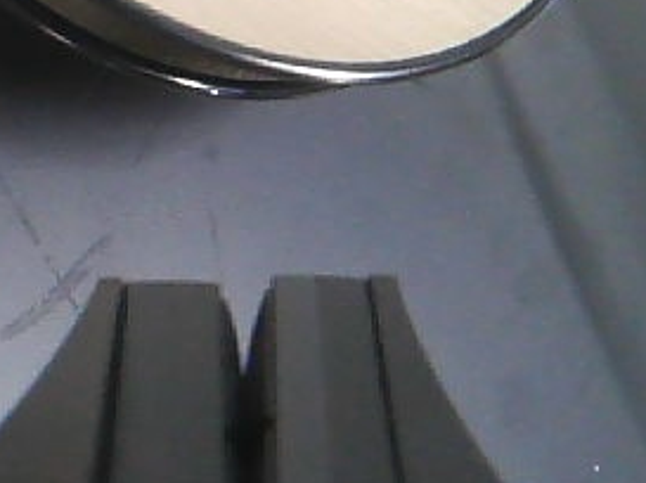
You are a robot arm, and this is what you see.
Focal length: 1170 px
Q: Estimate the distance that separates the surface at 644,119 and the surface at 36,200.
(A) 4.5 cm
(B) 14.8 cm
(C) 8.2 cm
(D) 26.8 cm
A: (D)
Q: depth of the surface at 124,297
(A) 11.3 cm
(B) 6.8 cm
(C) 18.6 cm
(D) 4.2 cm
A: (A)
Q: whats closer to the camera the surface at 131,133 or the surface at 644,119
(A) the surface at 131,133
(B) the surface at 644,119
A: (A)
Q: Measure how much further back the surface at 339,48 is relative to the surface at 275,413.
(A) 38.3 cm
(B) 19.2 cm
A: (B)
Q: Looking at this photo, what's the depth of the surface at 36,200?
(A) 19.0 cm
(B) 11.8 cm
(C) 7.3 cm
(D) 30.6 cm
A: (D)
